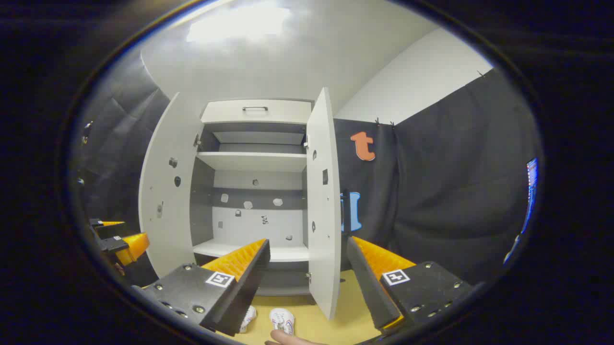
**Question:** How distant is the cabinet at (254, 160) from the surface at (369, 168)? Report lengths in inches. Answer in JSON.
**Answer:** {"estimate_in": 33.5}

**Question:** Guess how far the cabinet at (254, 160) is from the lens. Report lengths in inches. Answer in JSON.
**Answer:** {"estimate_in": 25.5}

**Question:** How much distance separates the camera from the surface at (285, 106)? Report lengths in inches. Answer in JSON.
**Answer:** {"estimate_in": 25.8}

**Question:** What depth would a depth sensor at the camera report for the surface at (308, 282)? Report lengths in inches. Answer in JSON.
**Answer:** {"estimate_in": 21.3}

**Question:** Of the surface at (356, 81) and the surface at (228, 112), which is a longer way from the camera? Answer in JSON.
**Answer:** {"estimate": "surface at (356, 81)"}

